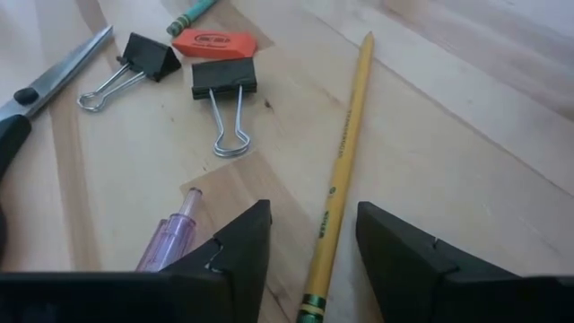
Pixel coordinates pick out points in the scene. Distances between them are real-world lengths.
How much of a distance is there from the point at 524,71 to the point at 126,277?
0.19 metres

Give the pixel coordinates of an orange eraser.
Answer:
[213,41]

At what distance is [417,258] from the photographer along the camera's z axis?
0.07 m

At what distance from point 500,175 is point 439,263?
2.77 inches

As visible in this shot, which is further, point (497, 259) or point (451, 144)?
point (451, 144)

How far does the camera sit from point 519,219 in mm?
100

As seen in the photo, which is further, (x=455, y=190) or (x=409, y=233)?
(x=455, y=190)

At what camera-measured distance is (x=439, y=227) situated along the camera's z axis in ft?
0.33

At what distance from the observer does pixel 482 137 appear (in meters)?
0.12

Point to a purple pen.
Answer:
[170, 244]

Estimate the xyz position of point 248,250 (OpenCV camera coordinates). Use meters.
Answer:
(-0.010, 0.022, 0.072)

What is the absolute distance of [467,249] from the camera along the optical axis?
96mm

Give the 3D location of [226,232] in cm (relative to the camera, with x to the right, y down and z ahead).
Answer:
(-1.6, 1.9, 7.8)

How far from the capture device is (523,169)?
11.1cm

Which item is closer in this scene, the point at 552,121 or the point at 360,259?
the point at 360,259

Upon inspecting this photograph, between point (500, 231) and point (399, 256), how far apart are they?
5.0 cm

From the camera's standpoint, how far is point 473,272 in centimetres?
5.9

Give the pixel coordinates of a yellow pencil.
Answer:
(345,152)

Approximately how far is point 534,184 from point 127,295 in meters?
0.13

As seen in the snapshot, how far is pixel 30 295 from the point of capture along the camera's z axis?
3.6cm
